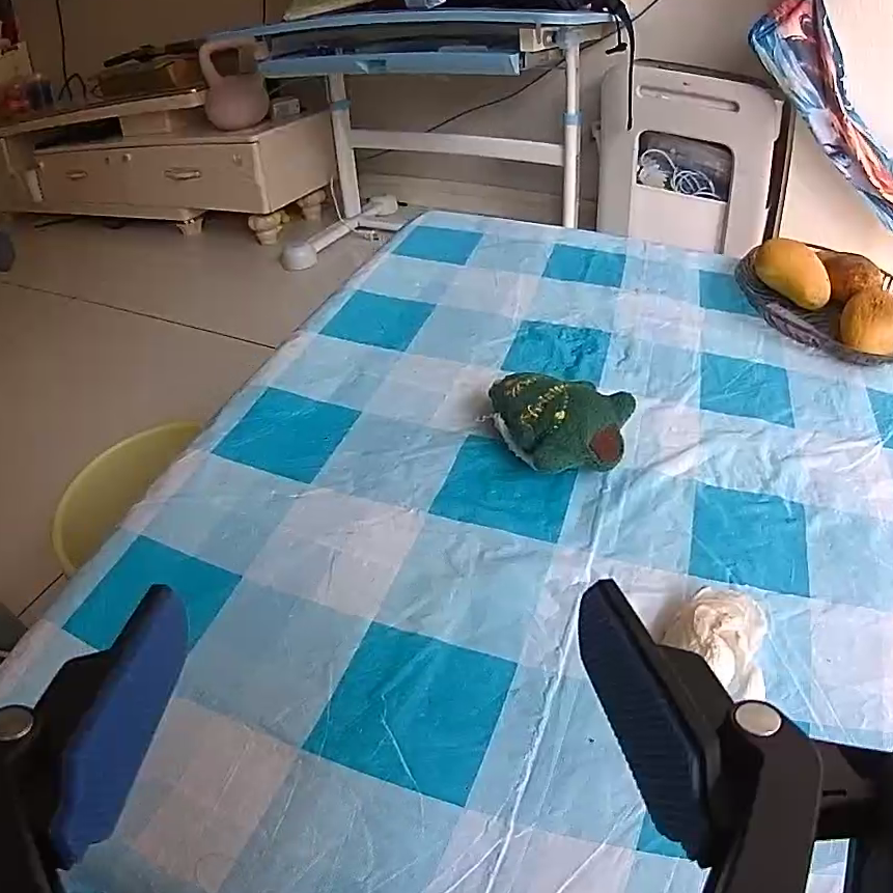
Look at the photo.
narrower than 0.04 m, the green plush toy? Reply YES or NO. NO
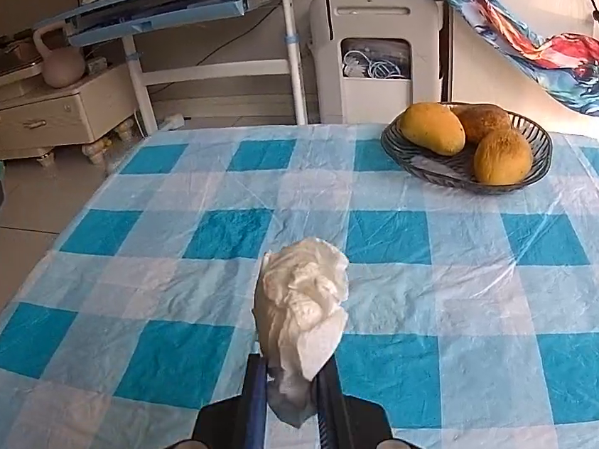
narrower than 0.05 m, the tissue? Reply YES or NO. YES
